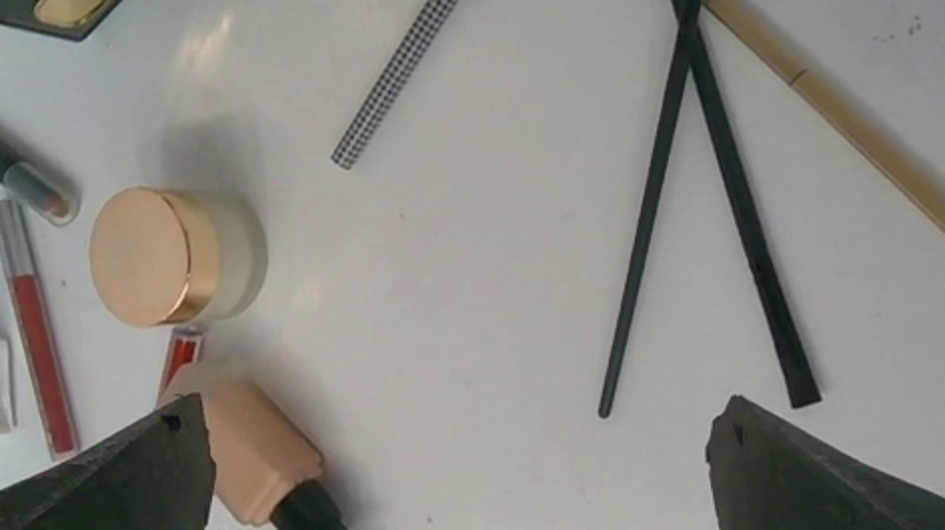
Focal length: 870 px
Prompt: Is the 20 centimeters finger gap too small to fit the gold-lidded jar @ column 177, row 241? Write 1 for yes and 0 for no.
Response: 0

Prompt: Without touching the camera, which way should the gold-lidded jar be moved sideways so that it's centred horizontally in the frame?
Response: Right

